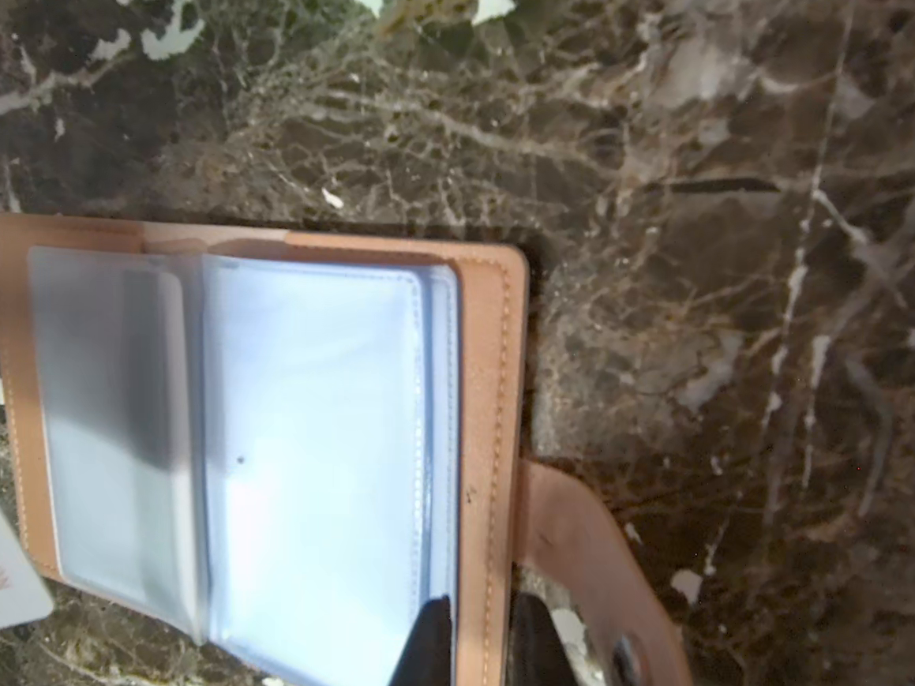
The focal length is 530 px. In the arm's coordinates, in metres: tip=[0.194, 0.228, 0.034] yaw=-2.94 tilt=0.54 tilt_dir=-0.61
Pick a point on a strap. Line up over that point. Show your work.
Strap: pixel (596, 571)
Spot straight below the gripper: (504, 577)
Gap right in the image ~ 0.020 m
Gap up in the image ~ 0.010 m
Image right, in the arm's axes = (cos(yaw), sin(yaw)) = (cos(-2.94), sin(-2.94)) = (-0.980, -0.200)
Image up, in the arm's axes = (-sin(yaw), cos(yaw)) = (0.200, -0.980)
Move = gap right * image right + gap up * image up = 0.020 * (-0.980, -0.200) + 0.010 * (0.200, -0.980) = (-0.018, -0.014) m
Target = tip + move = (0.194, 0.228) + (-0.018, -0.014) = (0.176, 0.214) m
Length of the move = sqrt((-0.018)**2 + (-0.014)**2) = 0.023 m
Lined up to begin with (within 0.02 m)? 0.023 >= 0.02, so no
